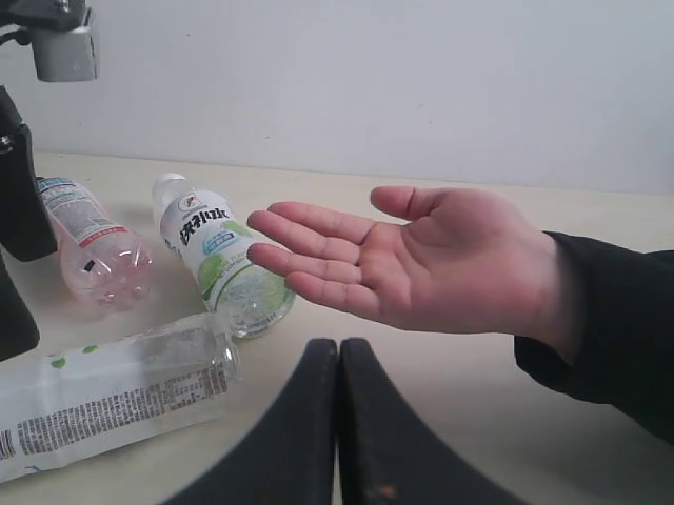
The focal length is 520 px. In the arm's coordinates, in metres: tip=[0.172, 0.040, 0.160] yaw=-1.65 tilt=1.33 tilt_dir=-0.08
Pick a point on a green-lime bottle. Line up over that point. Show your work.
Green-lime bottle: pixel (226, 262)
Where the gripper would land: below the image
Error right in the image ≈ -0.074 m
Error up in the image ≈ 0.224 m
Image right, in the arm's axes = (cos(yaw), sin(yaw)) = (cos(-1.65), sin(-1.65)) = (-0.079, -0.997)
Image up, in the arm's axes = (-sin(yaw), cos(yaw)) = (0.997, -0.079)
Move = error right × image right + error up × image up = -0.074 × (-0.079, -0.997) + 0.224 × (0.997, -0.079) = (0.229, 0.056) m
New position = tip + move = (0.172, 0.040) + (0.229, 0.056) = (0.401, 0.096) m
Length of the move = √(0.229² + 0.056²) = 0.236 m
Lined up to begin with (within 0.02 m)? 0.236 ≥ 0.02, so no
